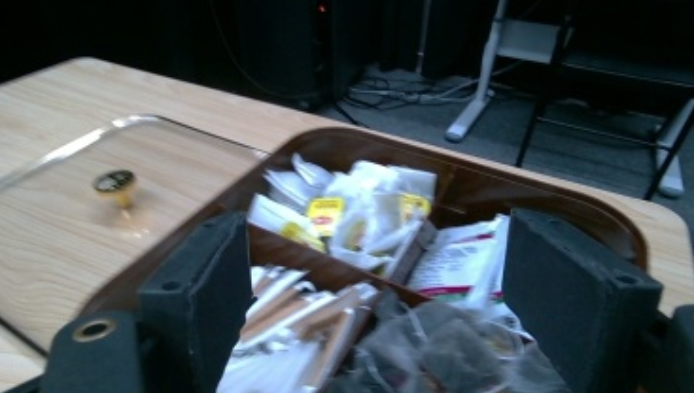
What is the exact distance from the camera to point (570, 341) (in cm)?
7.5

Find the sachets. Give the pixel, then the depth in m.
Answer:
(360, 203), 0.281 m

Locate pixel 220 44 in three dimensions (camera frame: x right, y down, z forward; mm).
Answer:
(-491, -589, 1599)

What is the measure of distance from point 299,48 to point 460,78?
0.934 meters

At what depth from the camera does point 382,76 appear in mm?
2176

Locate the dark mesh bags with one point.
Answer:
[435,369]

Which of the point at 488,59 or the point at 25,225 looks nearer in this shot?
the point at 25,225

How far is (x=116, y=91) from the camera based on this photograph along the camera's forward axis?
0.545 meters

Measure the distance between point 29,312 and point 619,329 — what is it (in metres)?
0.337

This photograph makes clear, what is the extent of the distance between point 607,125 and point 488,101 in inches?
19.76

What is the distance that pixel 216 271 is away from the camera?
75mm

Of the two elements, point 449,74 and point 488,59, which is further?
point 449,74

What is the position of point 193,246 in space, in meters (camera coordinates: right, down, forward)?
(-0.030, 0.010, 0.080)

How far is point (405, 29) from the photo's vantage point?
2.059m

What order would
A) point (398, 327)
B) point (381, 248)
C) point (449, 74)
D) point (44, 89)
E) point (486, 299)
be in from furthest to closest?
point (449, 74), point (44, 89), point (381, 248), point (486, 299), point (398, 327)

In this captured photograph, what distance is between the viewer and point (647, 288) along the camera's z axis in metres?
0.064

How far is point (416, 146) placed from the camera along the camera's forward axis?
32.9cm

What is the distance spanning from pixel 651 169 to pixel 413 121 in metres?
0.916

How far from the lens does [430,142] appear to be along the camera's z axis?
5.511ft
